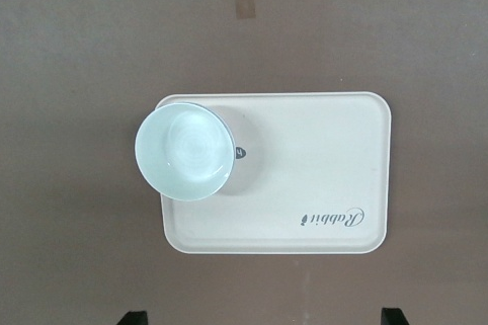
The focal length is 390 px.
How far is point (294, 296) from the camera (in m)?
0.572
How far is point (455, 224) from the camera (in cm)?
53.9
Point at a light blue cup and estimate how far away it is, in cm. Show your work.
Position in the image: (183, 141)
Edge pixels: (139, 128), (228, 173)
Size in the image = sqrt((228 - 139)**2 + (173 - 128)**2) = 100 px
Actual size ~ 11.8 cm
Distance = focal length * actual size / size in the image = 390 * 11.8 / 100 = 46.0 cm
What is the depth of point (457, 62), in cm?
48.8
